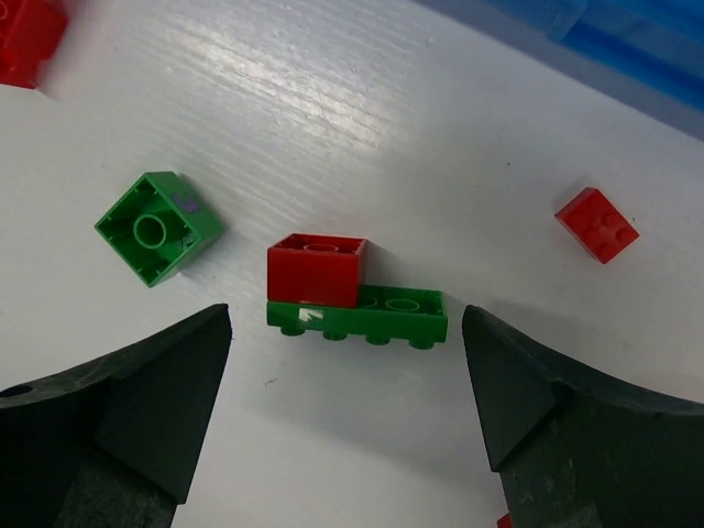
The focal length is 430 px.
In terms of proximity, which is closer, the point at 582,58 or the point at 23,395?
the point at 23,395

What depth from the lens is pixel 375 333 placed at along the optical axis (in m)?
0.151

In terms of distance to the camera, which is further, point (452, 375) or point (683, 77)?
point (452, 375)

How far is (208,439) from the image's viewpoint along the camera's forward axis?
20.6cm

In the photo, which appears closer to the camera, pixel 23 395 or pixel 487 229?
pixel 23 395

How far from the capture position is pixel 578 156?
15.7 cm

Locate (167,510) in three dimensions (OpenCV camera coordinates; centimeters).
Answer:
(-4.7, 6.1, 10.4)

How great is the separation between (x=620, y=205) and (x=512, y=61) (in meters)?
0.067

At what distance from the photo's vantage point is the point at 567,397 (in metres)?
0.074

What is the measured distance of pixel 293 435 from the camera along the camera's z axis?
7.84 inches

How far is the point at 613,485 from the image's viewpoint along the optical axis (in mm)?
61

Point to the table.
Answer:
(363,132)

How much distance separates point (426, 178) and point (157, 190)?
4.05 inches

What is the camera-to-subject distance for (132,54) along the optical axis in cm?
16.7

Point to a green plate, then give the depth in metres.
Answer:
(376, 321), 0.150 metres

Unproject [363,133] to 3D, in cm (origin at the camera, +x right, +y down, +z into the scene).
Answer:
(0.1, -4.8, 16.4)

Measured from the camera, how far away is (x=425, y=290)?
0.575 feet

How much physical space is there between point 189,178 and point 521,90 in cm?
13.3

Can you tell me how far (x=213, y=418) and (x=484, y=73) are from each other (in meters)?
0.188
